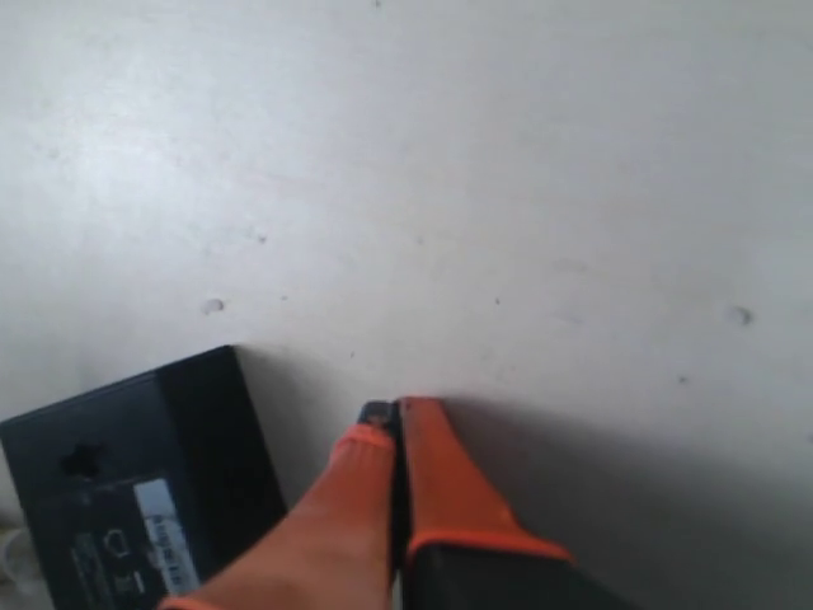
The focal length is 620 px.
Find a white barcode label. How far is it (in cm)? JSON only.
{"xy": [165, 533], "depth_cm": 11.8}
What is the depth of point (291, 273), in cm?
13.4
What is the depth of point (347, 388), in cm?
13.1
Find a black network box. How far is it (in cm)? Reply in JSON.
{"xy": [145, 479], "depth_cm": 11.8}
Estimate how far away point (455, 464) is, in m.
0.09
